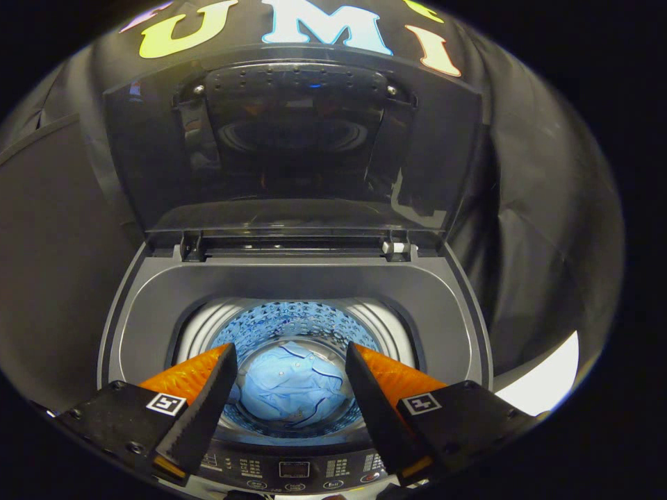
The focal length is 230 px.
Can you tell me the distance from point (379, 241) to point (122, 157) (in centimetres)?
27.7

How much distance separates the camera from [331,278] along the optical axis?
22.8 cm

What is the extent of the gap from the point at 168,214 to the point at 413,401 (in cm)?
25.2

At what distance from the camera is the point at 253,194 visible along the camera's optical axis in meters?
0.189

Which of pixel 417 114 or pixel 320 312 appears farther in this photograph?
pixel 320 312

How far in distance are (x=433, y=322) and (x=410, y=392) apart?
14.7cm

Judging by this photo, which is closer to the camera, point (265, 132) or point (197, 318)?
point (265, 132)

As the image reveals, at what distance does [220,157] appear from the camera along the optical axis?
0.515 feet

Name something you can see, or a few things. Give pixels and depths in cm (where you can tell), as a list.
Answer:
- light blue shirt (294, 389)
- drum (290, 323): 22.2 cm
- grey top-loading washing machine (290, 285): 22.6 cm

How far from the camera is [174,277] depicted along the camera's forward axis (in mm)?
185

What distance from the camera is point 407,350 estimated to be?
22.4cm

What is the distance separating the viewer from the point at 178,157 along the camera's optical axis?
0.146m

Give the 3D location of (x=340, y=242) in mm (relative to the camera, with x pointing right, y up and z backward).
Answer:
(7, 9, -233)

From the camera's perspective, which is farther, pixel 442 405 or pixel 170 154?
pixel 170 154

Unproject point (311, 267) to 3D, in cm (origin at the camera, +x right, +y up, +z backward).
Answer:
(-2.0, -1.8, -21.4)

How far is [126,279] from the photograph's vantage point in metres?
0.152

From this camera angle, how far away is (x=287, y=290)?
23.1cm

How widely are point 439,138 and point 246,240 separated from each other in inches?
8.66
